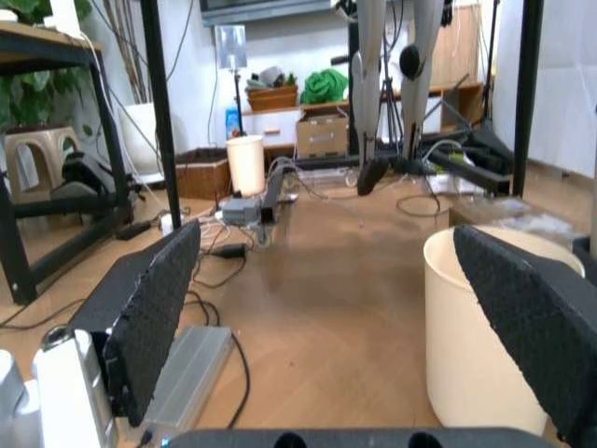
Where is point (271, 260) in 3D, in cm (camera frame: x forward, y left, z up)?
(119.8, 10.0, -10.9)

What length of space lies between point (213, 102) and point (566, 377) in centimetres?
275.0

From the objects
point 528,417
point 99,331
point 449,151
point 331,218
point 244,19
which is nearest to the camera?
point 99,331

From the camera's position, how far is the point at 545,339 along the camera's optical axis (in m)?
0.08

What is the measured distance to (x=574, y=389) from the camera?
79mm

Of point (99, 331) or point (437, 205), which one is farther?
point (437, 205)

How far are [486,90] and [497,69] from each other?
13.5 cm

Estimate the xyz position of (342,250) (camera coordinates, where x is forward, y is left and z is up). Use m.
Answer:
(1.212, -0.183, -0.079)

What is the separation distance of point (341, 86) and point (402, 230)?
1.26m

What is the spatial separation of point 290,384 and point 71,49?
1.50 meters

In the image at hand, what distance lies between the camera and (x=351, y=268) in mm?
1094

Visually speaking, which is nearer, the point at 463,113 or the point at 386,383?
the point at 386,383

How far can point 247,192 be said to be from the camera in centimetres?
194.3

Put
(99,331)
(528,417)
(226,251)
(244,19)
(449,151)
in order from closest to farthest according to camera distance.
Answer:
(99,331)
(528,417)
(226,251)
(449,151)
(244,19)

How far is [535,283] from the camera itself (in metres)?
0.09

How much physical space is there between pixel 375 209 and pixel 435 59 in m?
1.19

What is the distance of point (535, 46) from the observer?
863mm

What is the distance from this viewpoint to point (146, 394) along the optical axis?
0.270 feet

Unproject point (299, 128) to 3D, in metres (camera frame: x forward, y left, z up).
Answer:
(2.094, -0.019, 0.498)

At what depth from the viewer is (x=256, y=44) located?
8.064ft

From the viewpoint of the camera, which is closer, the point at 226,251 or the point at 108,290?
the point at 108,290

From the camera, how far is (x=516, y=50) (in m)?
1.83

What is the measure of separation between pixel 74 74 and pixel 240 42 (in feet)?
4.56
